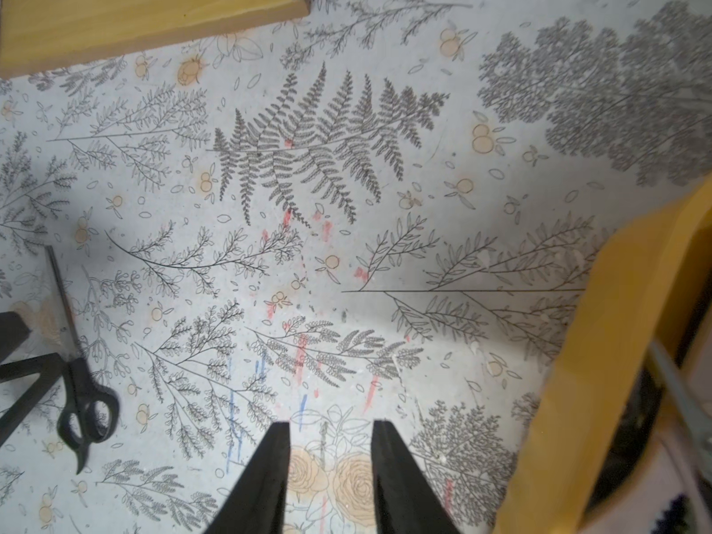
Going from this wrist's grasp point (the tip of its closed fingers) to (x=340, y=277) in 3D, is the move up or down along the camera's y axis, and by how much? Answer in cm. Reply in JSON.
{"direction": "up", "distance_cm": 4.4}

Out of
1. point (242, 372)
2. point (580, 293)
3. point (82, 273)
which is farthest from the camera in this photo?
point (82, 273)

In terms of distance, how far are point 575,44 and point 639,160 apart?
0.222ft

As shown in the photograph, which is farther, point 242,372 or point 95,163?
point 95,163

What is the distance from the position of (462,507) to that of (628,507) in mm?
74

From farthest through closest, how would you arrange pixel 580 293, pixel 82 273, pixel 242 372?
pixel 82 273
pixel 242 372
pixel 580 293

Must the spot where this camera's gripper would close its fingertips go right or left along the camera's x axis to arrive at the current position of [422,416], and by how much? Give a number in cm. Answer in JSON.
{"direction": "right", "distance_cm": 4.5}

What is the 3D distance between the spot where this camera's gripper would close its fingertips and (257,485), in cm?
3.3

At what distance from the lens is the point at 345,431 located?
180mm

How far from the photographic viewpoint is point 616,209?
0.167m

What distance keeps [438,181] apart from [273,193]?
4.09 inches

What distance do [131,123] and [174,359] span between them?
17.1 cm

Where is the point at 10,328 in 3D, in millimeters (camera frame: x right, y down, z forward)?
(-179, 30, 139)

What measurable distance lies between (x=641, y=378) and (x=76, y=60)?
1.382ft

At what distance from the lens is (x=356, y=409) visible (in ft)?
0.589

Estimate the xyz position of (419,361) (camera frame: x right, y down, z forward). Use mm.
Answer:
(36, 50, 176)

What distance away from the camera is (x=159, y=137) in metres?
0.212

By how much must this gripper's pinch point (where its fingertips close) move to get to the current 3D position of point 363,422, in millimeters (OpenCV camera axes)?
(12, 35, 84)

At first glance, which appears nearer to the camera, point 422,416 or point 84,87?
point 422,416

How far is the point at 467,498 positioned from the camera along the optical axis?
0.168m

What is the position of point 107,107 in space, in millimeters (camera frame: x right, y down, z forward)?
(-199, -118, 222)

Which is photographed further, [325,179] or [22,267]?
[22,267]

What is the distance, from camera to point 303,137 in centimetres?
19.5

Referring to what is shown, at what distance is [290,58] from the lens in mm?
199

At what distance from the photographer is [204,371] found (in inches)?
7.70

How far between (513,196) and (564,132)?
0.040 meters

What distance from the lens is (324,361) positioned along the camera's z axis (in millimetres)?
184
